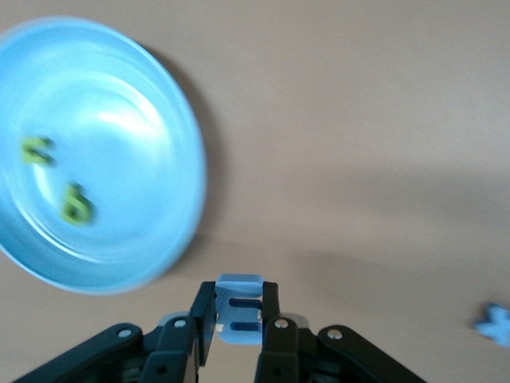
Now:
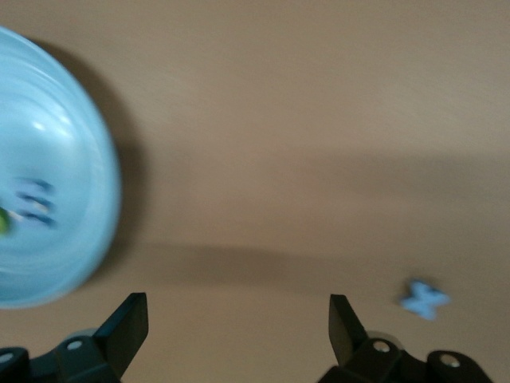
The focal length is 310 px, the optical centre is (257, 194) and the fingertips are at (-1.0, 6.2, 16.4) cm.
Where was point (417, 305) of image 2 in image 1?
[494, 330]
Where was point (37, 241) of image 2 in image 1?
[118, 232]
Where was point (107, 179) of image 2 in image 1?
[194, 177]
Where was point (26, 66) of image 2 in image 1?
[129, 69]
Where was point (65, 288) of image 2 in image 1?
[146, 278]
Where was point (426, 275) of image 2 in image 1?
[504, 300]
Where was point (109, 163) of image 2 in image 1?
[198, 163]
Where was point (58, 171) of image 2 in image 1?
[144, 168]
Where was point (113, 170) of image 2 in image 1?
[201, 168]
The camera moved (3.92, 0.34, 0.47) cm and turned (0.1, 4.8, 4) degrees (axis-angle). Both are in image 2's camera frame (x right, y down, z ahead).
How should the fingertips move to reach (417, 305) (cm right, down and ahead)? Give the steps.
Match in image 1: (494, 330)
Lens distortion: small
Corrected for the turn = (494, 330) rotated by (-0.1, -4.8, -4) degrees = (464, 308)
Shift in x = 464 - 417 = 47 px
Pixels from centre = 464 - 257 = 207 px
Depth = (focal length * move right - pixels from centre * move ahead) / shift = (310 * 3.92 - 207 * 0.47) / 47 = (1215.2 - 97.29) / 47 = 1117.91 / 47 = 23.8 cm
Right of the camera = (x - centre x) * depth / focal length = (417 - 257) * 23.8 / 310 = 12.3 cm
Down from the camera = (y - centre y) * depth / focal length = (305 - 194) * 23.8 / 310 = 8.5 cm
Offset = (right, down, depth) - fingertips = (12.3, 8.5, 23.8) - (-1.0, 6.2, 16.4) = (13.3, 2.3, 7.4) cm
Between the fingers? no
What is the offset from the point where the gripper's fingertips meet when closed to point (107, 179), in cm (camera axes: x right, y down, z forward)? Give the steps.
Match in image 1: (194, 177)
Lens distortion: small
Corrected for the turn = (194, 177) rotated by (-0.1, -4.8, -4) degrees = (165, 183)
Shift in x = 165 - 107 = 58 px
Pixels from centre = 165 - 257 = -92 px
Depth = (focal length * move right - pixels from centre * move ahead) / shift = (310 * 3.92 - (-92) * 0.47) / 58 = (1215.2 - (-43.24)) / 58 = 1258.44 / 58 = 21.7 cm
Right of the camera = (x - centre x) * depth / focal length = (107 - 257) * 21.7 / 310 = -10.5 cm
Down from the camera = (y - centre y) * depth / focal length = (179 - 194) * 21.7 / 310 = -1.1 cm
Offset = (right, down, depth) - fingertips = (-10.5, -1.1, 21.7) - (-1.0, 6.2, 16.4) = (-9.5, -7.3, 5.3) cm
Between the fingers? no
